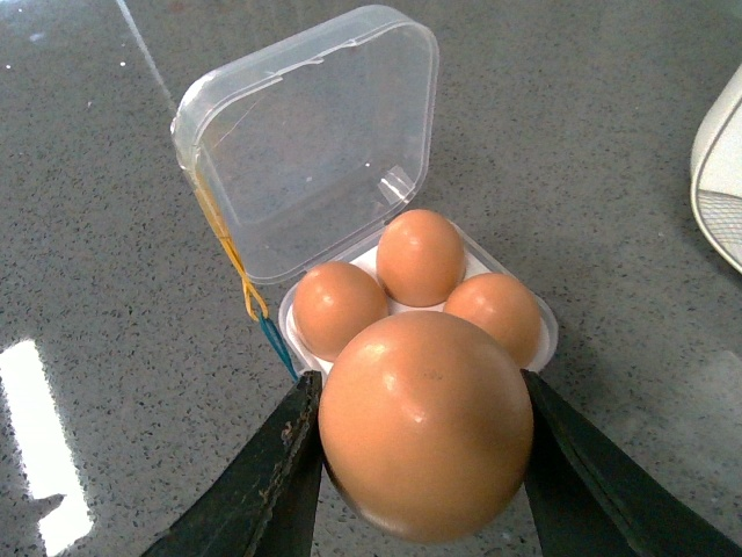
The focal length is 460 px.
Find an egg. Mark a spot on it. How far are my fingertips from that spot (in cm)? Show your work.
Where the fingertips would meet: pixel (408, 388), depth ≈ 10.0 cm
Egg: pixel (426, 414), depth ≈ 7.4 cm
Ahead = object depth − fingertip depth = 7.4 − 10.0 = -2.6 cm
Right of the fingertips ≈ 0.1 cm
Down from the fingertips ≈ -0.2 cm
Distance = √(ahead² + right² + down²) = √((-2.6)² + 0.1² + (-0.2)²) = 2.6 cm
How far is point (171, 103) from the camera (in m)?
0.382
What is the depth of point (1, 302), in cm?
27.5
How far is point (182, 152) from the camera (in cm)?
14.4
